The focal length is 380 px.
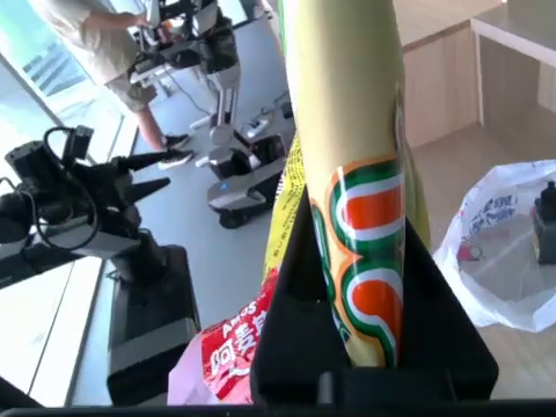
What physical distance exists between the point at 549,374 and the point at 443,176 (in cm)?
43.4

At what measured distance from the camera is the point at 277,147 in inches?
81.57

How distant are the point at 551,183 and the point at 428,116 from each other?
14.67 inches

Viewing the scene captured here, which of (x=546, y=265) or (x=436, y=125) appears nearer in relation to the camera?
(x=546, y=265)

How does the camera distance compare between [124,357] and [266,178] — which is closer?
[124,357]

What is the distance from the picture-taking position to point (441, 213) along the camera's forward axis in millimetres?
713

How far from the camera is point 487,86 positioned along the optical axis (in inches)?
30.91

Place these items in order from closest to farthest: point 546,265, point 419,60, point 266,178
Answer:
point 546,265 < point 419,60 < point 266,178

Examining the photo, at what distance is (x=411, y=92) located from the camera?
789 millimetres

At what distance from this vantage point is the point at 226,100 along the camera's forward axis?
1.794m

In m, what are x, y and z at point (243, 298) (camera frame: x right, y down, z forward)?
(-0.143, 0.391, 1.666)

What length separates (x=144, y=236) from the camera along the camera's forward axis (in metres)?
0.694

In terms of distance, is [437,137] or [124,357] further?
[437,137]

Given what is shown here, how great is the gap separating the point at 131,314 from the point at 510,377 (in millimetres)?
600

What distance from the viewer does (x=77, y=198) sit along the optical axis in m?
0.610

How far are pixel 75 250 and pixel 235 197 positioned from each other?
1.319m

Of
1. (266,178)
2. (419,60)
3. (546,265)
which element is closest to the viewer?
(546,265)

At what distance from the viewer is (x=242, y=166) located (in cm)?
207.0

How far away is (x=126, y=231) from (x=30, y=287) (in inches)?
74.47

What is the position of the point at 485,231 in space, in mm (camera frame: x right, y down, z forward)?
(358, 39, 620)

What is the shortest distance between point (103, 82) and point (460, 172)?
229.9 centimetres

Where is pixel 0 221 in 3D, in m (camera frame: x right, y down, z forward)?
(-0.412, 0.020, 0.601)

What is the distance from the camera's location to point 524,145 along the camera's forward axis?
74.3 centimetres
